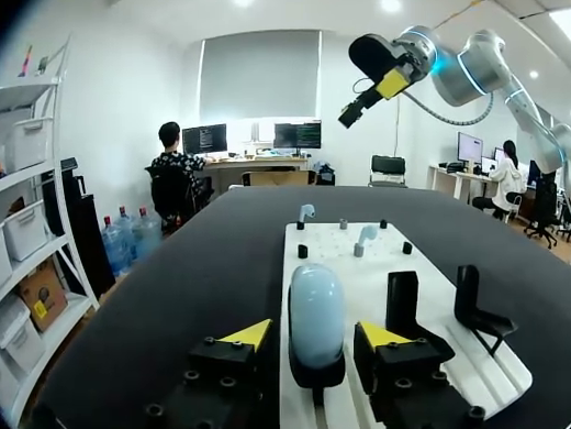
Operator: In this picture, how far from the camera is the case at [316, 308]? Measure in metres.
Robot: Approx. 0.09 meters.
Operator: What's the depth of the spot at [445, 59] in this frame? Measure in metres.
Robot: Approx. 0.30 meters.
Operator: i need the depth for the spot at [331, 182]
Measure in metres.
Robot: Approx. 2.49 meters.
Operator: What's the as-the-crow-flies distance from the spot at [450, 188] to the case at [316, 308]? Measure in metres.
Robot: Approx. 3.02 meters.
Operator: The spot at [145, 319]: less than 0.4 meters from camera? (yes/no)
Robot: Yes.
Operator: Judge whether the spot at [436, 262] lies more than 0.14 meters away from the camera. (yes/no)
Robot: Yes.
Operator: How far is the spot at [145, 319] away from the spot at [209, 94]? Measure in metres.
Robot: Approx. 3.08 meters.
Operator: what is distance of the spot at [450, 188] to the camera
Measure in metres.
Robot: Approx. 2.32 meters.
